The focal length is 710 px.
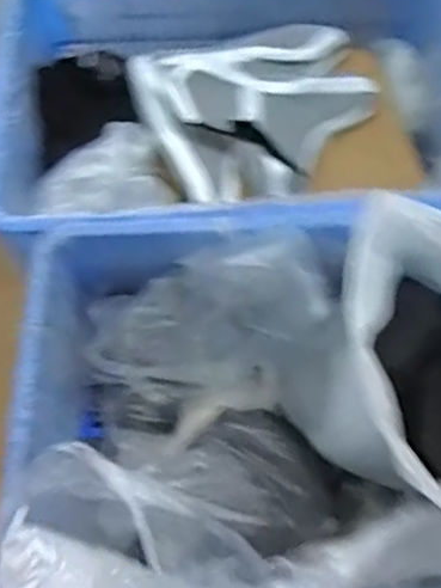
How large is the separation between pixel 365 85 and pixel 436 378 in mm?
470

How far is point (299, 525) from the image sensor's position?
2.371ft

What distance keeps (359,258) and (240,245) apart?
0.26m

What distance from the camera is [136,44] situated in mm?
1126

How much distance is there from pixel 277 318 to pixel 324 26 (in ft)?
1.82

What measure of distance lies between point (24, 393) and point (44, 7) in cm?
60.3

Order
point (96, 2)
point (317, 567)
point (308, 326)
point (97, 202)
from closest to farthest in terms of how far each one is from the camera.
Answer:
point (317, 567), point (308, 326), point (97, 202), point (96, 2)

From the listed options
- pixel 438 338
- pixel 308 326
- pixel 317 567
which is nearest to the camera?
pixel 317 567

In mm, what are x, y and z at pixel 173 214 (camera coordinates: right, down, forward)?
(-52, -93, 826)

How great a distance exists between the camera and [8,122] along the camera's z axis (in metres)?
0.91

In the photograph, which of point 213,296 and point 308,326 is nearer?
point 308,326

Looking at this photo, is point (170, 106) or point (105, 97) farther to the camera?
point (105, 97)

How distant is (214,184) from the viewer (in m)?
0.95

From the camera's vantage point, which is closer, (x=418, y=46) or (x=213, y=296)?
(x=213, y=296)

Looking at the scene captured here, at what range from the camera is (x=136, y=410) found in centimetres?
85.8

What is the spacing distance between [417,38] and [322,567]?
32.35 inches

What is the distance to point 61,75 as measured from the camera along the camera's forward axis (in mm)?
1096

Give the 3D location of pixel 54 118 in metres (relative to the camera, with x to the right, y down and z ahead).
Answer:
(-0.258, -0.276, 1.135)

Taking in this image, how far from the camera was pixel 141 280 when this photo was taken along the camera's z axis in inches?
34.56

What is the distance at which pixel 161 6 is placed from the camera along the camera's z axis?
1.07 m

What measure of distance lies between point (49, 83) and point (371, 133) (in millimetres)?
495

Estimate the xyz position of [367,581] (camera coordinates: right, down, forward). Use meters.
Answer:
(0.129, 0.250, 0.607)

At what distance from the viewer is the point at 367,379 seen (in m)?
0.52
